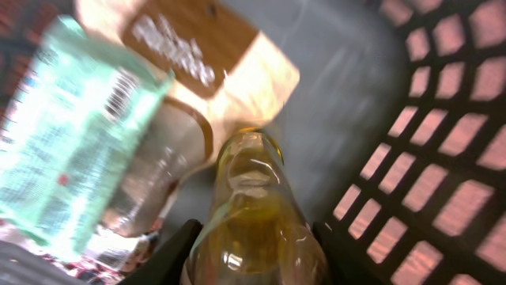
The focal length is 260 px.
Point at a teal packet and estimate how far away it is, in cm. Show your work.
Position in the image: (87, 101)
Edge pixels: (19, 228), (115, 45)
Size in the image = √((115 − 19)² + (228 − 45)²) = 207 px
Real size ≈ 12.0 cm
Distance = focal length × real size ÷ size in the image = 260 × 12.0 ÷ 207 = 15.1 cm
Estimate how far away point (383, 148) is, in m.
0.183
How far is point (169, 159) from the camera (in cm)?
16.1
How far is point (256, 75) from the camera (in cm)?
17.3
